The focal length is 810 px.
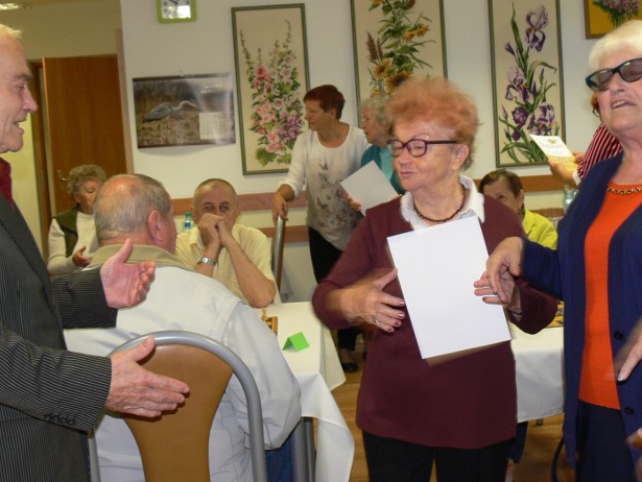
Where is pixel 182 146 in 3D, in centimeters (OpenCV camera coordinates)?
(-107, -73, 622)

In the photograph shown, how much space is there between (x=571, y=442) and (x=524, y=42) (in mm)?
4865

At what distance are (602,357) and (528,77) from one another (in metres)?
4.83

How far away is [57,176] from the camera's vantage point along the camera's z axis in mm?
8319

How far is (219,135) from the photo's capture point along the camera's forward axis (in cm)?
623

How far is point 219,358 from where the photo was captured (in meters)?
1.73

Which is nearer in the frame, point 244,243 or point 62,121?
point 244,243

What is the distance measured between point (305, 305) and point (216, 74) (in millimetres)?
3161

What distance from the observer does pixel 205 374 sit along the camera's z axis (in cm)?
174

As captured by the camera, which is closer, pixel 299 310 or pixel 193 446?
pixel 193 446

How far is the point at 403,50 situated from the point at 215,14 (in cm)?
145

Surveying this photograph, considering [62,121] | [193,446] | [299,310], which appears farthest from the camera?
[62,121]

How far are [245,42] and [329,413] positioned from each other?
14.1 feet

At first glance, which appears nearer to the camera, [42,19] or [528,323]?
[528,323]

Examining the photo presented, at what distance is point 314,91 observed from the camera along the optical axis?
16.8ft

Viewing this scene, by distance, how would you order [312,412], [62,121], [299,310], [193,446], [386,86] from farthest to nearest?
[62,121] > [386,86] > [299,310] > [312,412] > [193,446]

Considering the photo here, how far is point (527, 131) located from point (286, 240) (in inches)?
80.9

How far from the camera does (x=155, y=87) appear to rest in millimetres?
6144

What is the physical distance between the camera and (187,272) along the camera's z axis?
6.40ft

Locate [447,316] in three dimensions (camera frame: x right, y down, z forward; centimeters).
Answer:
(28, 17, 182)

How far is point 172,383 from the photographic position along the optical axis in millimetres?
1484

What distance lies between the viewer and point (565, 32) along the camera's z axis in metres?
6.21

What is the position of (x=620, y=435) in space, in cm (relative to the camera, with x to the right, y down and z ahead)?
(63, 41, 171)
